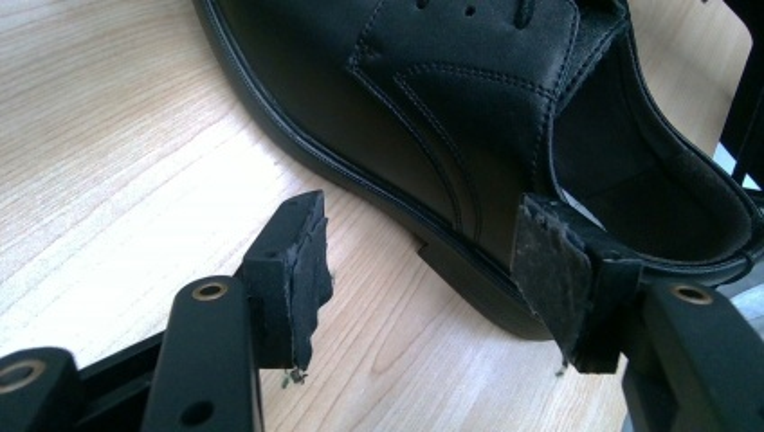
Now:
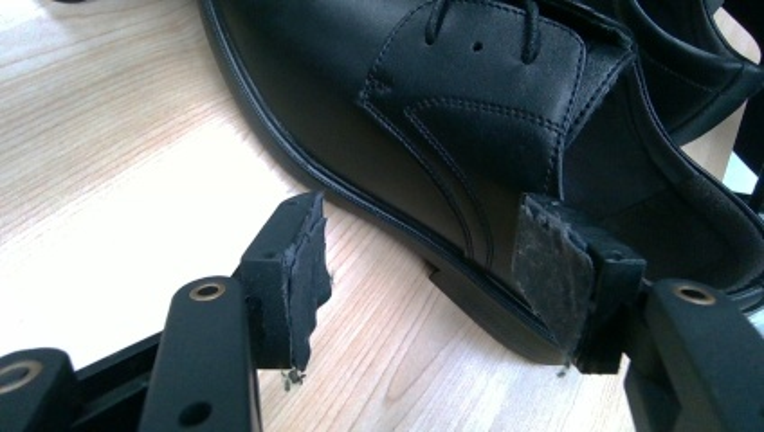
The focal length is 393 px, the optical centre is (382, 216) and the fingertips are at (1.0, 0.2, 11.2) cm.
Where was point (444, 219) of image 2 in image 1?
[433, 191]
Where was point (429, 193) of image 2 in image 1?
[419, 163]
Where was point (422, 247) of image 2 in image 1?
[411, 220]
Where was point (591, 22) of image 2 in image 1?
out of view
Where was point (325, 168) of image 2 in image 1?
[313, 138]
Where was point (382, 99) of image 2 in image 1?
[372, 65]
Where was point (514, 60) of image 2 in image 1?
[507, 24]
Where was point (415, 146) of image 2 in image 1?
[405, 114]
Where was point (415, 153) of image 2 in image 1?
[404, 121]
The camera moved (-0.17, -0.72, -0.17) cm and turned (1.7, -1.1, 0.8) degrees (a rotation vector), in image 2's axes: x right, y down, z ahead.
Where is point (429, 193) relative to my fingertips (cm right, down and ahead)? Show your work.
Same point in image 1: (419, 163)
Lens distortion: small
With the camera's turn undone = (419, 163) rotated by (-1.7, 1.1, -0.8) degrees = (426, 174)
Disparity in y = 174 − 193 = -19 px
Pixels from centre = 174 − 216 = -42 px
Depth = (focal length × move down − pixels from centre × move ahead) ÷ disparity = (393 × (-0.72) − (-42) × (-0.17)) ÷ (-19) = (-282.96 − 7.14) ÷ (-19) = -290.1 ÷ (-19) = 15.3 cm
Right of the camera = (x − centre x) × depth ÷ focal length = (429 − 382) × 15.3 ÷ 393 = 1.8 cm
Down from the camera = (y − centre y) × depth ÷ focal length = (193 − 216) × 15.3 ÷ 393 = -0.9 cm
Offset = (right, down, depth) − fingertips = (1.8, -0.9, 15.3) − (1.0, 0.2, 11.2) = (0.8, -1.1, 4.1) cm
Is that point where the fingertips would close? no
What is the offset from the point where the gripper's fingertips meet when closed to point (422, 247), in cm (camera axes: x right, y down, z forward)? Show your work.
Same point in image 1: (411, 220)
Lens distortion: small
With the camera's turn undone = (411, 220) rotated by (-1.7, 1.1, -0.8) degrees = (419, 231)
Disparity in y = 231 − 247 = -16 px
Pixels from centre = 231 − 216 = 15 px
Depth = (focal length × move down − pixels from centre × move ahead) ÷ disparity = (393 × (-0.72) − 15 × (-0.17)) ÷ (-16) = (-282.96 − (-2.55)) ÷ (-16) = -280.41 ÷ (-16) = 17.5 cm
Right of the camera = (x − centre x) × depth ÷ focal length = (422 − 382) × 17.5 ÷ 393 = 1.8 cm
Down from the camera = (y − centre y) × depth ÷ focal length = (247 − 216) × 17.5 ÷ 393 = 1.4 cm
Offset = (right, down, depth) − fingertips = (1.8, 1.4, 17.5) − (1.0, 0.2, 11.2) = (0.8, 1.2, 6.3) cm
Is that point where the fingertips would close? no
